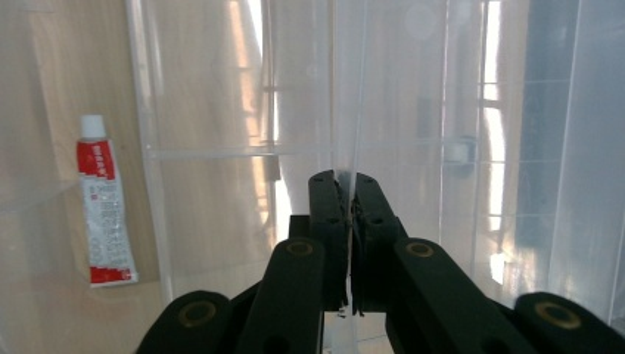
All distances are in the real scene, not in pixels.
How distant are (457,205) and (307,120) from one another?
0.195 meters

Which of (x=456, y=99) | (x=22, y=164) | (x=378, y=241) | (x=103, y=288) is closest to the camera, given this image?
(x=378, y=241)

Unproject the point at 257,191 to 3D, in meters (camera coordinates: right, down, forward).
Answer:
(-0.049, 0.013, 0.286)

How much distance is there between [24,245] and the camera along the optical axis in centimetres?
23.7

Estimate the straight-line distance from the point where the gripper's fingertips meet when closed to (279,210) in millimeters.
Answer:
187

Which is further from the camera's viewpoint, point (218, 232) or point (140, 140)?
point (218, 232)

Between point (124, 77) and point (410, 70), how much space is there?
9.89 inches

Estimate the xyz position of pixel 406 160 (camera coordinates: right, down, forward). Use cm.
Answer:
(9.6, -1.7, 32.6)

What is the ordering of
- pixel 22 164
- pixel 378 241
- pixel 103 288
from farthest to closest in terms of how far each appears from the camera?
pixel 103 288 > pixel 22 164 > pixel 378 241

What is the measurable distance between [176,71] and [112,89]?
0.158 ft

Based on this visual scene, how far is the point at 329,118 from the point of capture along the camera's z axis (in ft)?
0.962

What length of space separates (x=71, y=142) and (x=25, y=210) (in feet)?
0.194

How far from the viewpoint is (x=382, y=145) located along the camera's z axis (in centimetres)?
31.5

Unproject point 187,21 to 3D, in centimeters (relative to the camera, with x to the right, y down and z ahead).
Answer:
(-9.8, -12.3, 25.2)

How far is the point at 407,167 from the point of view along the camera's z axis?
0.328 metres

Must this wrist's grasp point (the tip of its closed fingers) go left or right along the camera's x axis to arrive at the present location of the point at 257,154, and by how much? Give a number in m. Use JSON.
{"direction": "left", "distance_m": 0.057}

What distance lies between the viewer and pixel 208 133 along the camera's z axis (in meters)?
0.267

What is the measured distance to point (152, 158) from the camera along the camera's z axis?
0.256 meters

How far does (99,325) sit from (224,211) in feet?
0.450

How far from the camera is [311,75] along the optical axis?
0.287 metres

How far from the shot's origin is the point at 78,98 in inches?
9.26

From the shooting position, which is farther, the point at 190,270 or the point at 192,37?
the point at 190,270

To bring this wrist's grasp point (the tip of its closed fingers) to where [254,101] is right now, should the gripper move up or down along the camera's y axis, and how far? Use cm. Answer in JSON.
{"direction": "up", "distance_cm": 7.1}

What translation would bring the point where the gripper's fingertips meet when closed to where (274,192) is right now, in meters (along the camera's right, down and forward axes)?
(-0.042, 0.008, 0.178)

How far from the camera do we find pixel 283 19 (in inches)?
10.69

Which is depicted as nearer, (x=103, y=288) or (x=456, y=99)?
(x=103, y=288)

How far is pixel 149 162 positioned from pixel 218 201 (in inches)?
2.48
